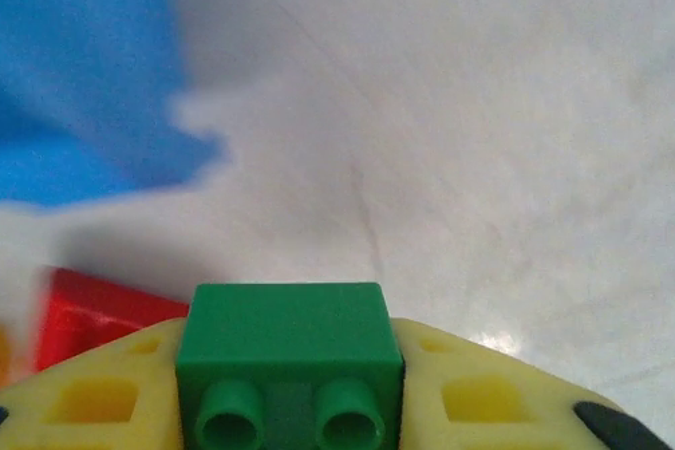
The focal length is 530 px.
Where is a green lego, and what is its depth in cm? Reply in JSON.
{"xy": [289, 370], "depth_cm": 6.9}
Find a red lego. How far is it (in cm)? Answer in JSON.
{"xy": [90, 311], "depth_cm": 15.3}
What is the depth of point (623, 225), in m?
0.156
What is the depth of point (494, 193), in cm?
15.9
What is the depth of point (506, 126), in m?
0.155
